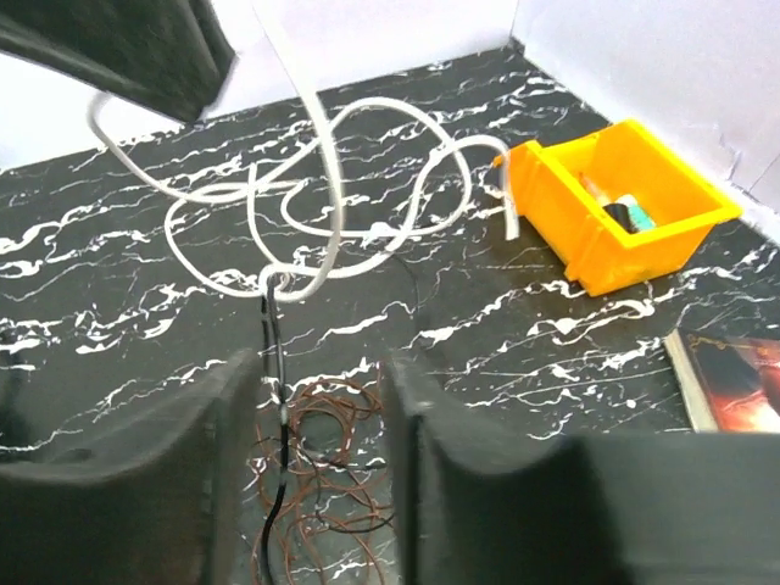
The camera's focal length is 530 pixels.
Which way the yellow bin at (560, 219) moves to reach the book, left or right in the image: right.
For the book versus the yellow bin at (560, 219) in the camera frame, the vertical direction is down.
